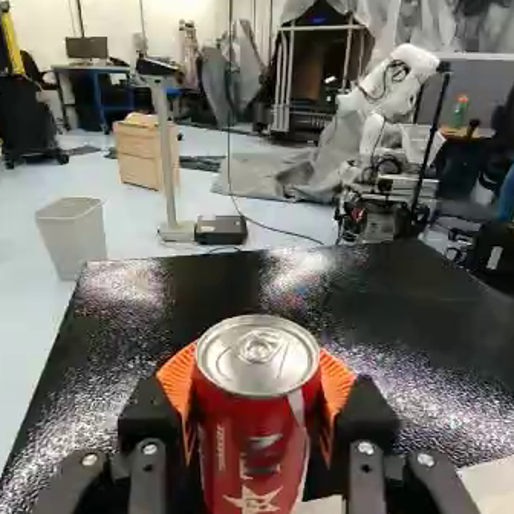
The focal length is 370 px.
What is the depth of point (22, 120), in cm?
397.3
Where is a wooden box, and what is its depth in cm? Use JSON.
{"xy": [135, 135], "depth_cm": 324.8}
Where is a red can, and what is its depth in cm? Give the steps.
Location: (257, 381)
Endpoints: (201, 425), (305, 425)
Span in the image = 305 - 201 = 104 px
Actual span ≈ 4.5 cm
Depth = focal length · actual span / span in the image = 370 · 4.5 / 104 = 16.0 cm
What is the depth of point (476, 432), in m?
0.257
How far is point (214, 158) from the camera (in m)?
4.692
